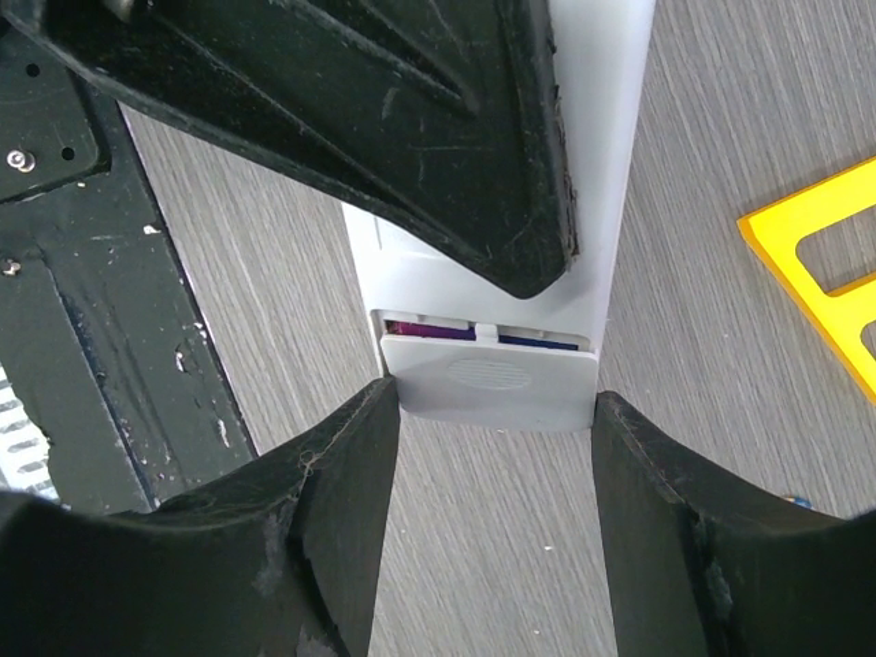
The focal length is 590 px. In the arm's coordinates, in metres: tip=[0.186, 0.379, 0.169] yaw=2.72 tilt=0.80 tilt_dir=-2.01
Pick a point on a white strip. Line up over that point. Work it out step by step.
White strip: pixel (18, 444)
Going straight down, the gripper lands at: (495, 397)
Gap right in the image ≈ -0.248 m
Gap up in the image ≈ -0.055 m
Image right, in the arm's axes = (cos(yaw), sin(yaw)) = (cos(2.72), sin(2.72)) = (-0.912, 0.409)
Image up, in the arm's axes = (-sin(yaw), cos(yaw)) = (-0.409, -0.912)
Move = gap right × image right + gap up × image up = -0.248 × (-0.912, 0.409) + (-0.055) × (-0.409, -0.912) = (0.249, -0.051) m
Goal = tip + move = (0.186, 0.379) + (0.249, -0.051) = (0.435, 0.328) m
Length of the move = √(0.249² + (-0.051)²) = 0.254 m
Already lined up (within 0.02 m)? 0.254 ≥ 0.02, so no
